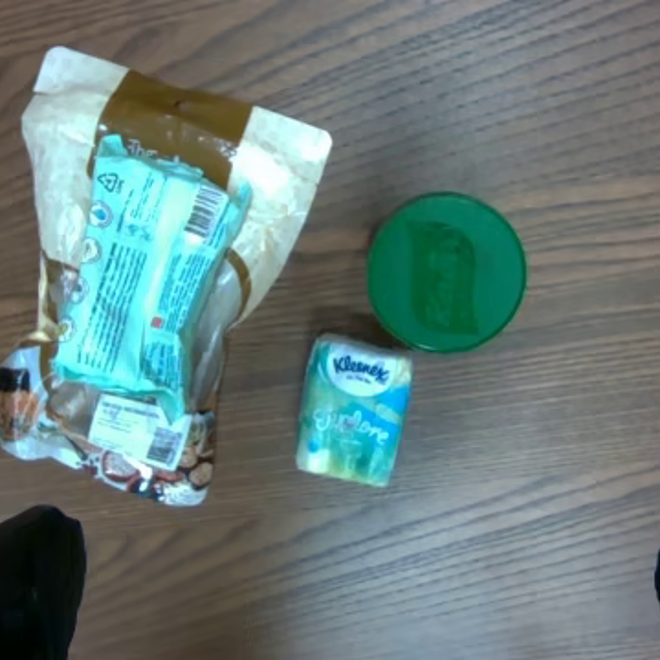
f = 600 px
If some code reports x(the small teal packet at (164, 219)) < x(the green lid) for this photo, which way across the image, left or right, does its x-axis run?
right
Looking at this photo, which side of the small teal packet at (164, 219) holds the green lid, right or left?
right
